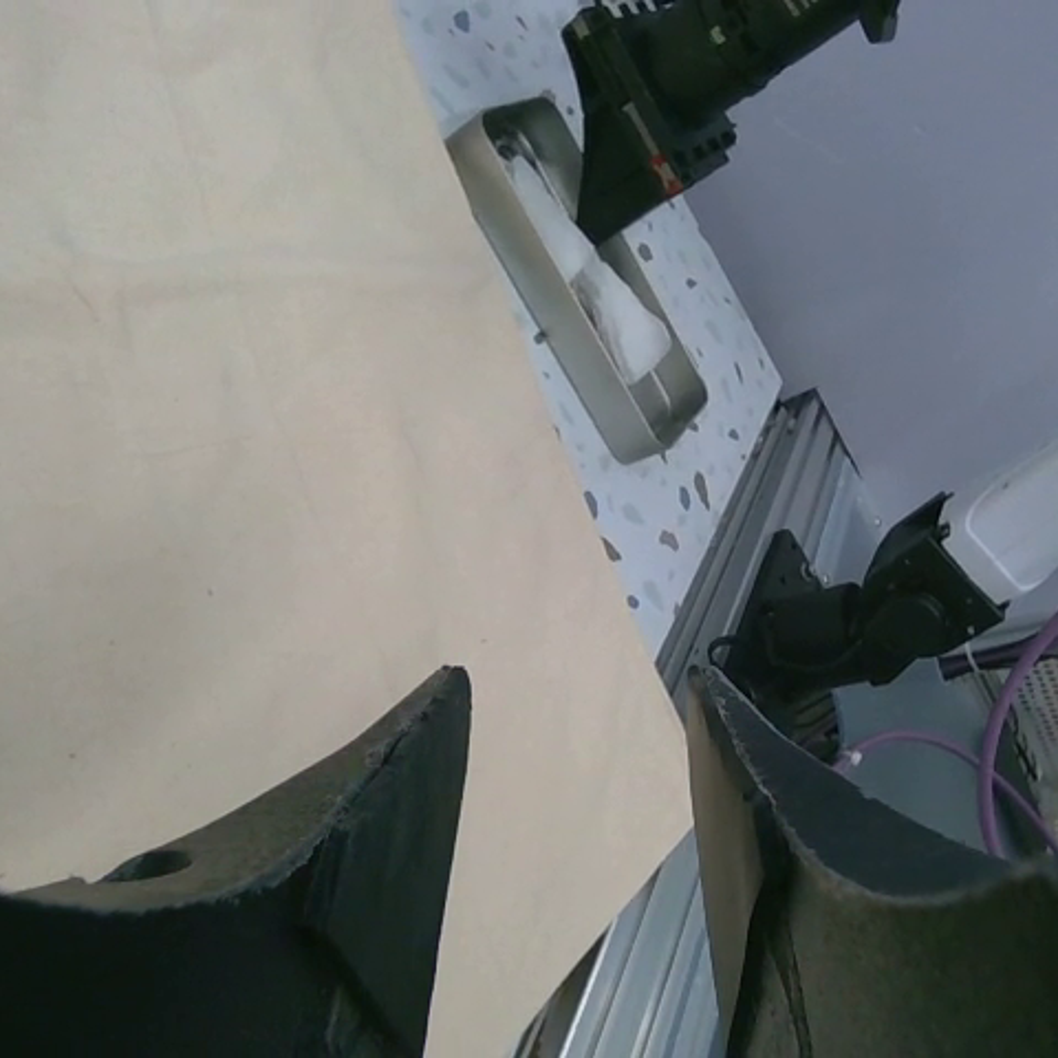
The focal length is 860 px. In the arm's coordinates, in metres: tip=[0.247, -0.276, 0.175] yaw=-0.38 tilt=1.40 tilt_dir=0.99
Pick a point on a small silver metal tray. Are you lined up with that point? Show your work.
Small silver metal tray: pixel (640, 417)
Where the gripper would land, going straight down: (151, 788)
Gap right in the image ≈ 0.201 m
Gap up in the image ≈ 0.227 m
Image right, in the arm's axes = (cos(yaw), sin(yaw)) = (cos(-0.38), sin(-0.38)) = (0.929, -0.371)
Image up, in the arm's axes = (-sin(yaw), cos(yaw)) = (0.371, 0.929)
Move = gap right × image right + gap up × image up = 0.201 × (0.929, -0.371) + 0.227 × (0.371, 0.929) = (0.271, 0.136) m
Goal = tip + move = (0.247, -0.276) + (0.271, 0.136) = (0.518, -0.140) m
Length of the move = √(0.271² + 0.136²) = 0.303 m
Lined up (within 0.02 m)? 0.303 ≥ 0.02, so no
